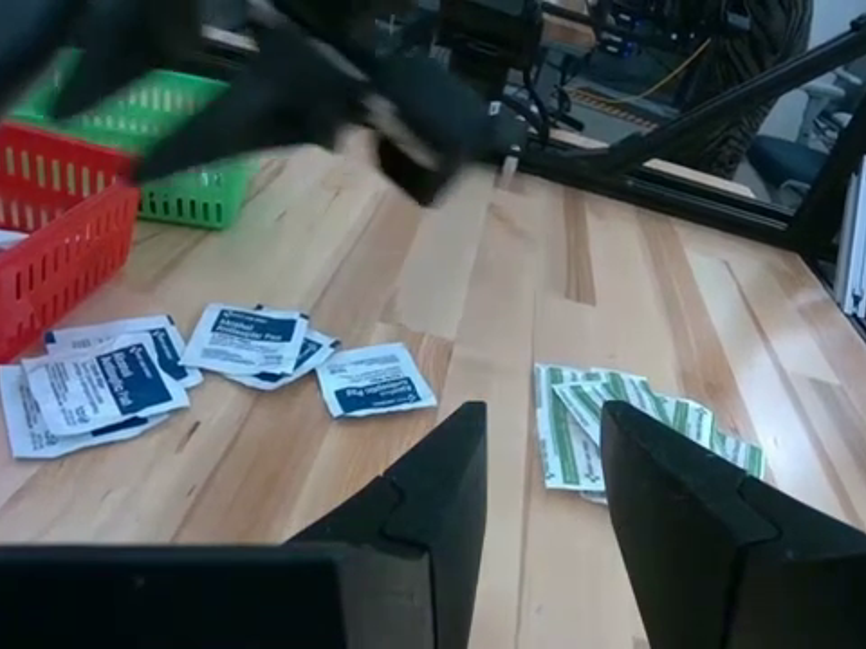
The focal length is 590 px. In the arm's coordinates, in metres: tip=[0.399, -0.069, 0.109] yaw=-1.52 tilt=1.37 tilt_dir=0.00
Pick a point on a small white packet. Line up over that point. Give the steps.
Small white packet: at (372, 384)
Spot straight below the gripper: below the picture
Offset right in the picture ~ -0.045 m
Offset up in the picture ~ 0.138 m
Picture right, in the arm's axes = (cos(yaw), sin(yaw)) = (cos(-1.52), sin(-1.52)) = (0.051, -0.999)
Picture up, in the arm's axes = (-sin(yaw), cos(yaw)) = (0.999, 0.051)
Move = offset right * picture right + offset up * picture up = -0.045 * (0.051, -0.999) + 0.138 * (0.999, 0.051) = (0.136, 0.052) m
Goal = tip + move = (0.399, -0.069) + (0.136, 0.052) = (0.535, -0.017) m
Distance to move = sqrt(0.136**2 + 0.052**2) = 0.146 m
Lined up already (within 0.02 m)? 0.146 >= 0.02, so no
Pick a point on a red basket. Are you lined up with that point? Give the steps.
Red basket: at (35, 182)
Spot straight below the gripper: below the picture
Offset right in the picture ~ -0.227 m
Offset up in the picture ~ 0.198 m
Picture right, in the arm's axes = (cos(yaw), sin(yaw)) = (cos(-1.52), sin(-1.52)) = (0.051, -0.999)
Picture up, in the arm's axes = (-sin(yaw), cos(yaw)) = (0.999, 0.051)
Move = offset right * picture right + offset up * picture up = -0.227 * (0.051, -0.999) + 0.198 * (0.999, 0.051) = (0.186, 0.237) m
Goal = tip + move = (0.399, -0.069) + (0.186, 0.237) = (0.585, 0.168) m
Distance to move = sqrt(0.186**2 + 0.237**2) = 0.301 m
Lined up (within 0.02 m)? 0.301 >= 0.02, so no
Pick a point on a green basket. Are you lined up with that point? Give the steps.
Green basket: at (192, 199)
Spot straight below the gripper: below the picture
Offset right in the picture ~ -0.170 m
Offset up in the picture ~ 0.239 m
Picture right, in the arm's axes = (cos(yaw), sin(yaw)) = (cos(-1.52), sin(-1.52)) = (0.051, -0.999)
Picture up, in the arm's axes = (-sin(yaw), cos(yaw)) = (0.999, 0.051)
Move = offset right * picture right + offset up * picture up = -0.170 * (0.051, -0.999) + 0.239 * (0.999, 0.051) = (0.230, 0.182) m
Goal = tip + move = (0.399, -0.069) + (0.230, 0.182) = (0.629, 0.113) m
Distance to move = sqrt(0.230**2 + 0.182**2) = 0.293 m
Lined up (within 0.02 m)? 0.293 >= 0.02, so no
